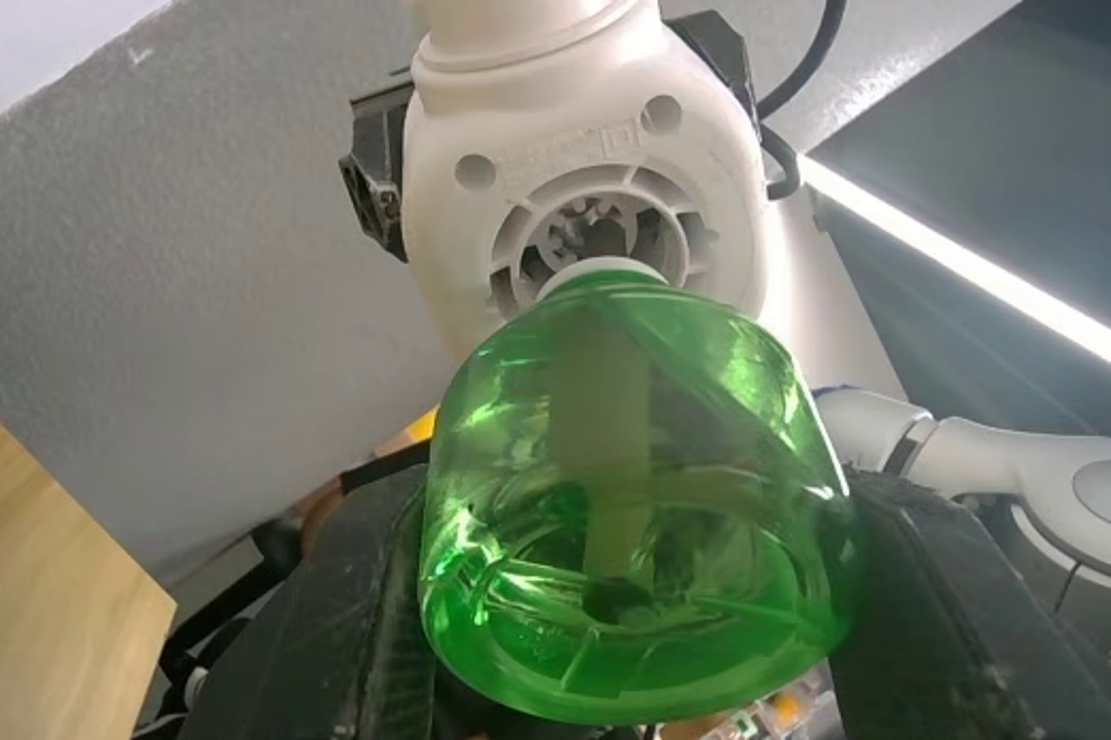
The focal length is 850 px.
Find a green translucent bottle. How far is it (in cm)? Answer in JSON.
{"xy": [641, 551], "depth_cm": 7.7}
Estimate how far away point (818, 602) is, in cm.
7.8
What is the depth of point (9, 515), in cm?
42.1
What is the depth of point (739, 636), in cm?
8.0
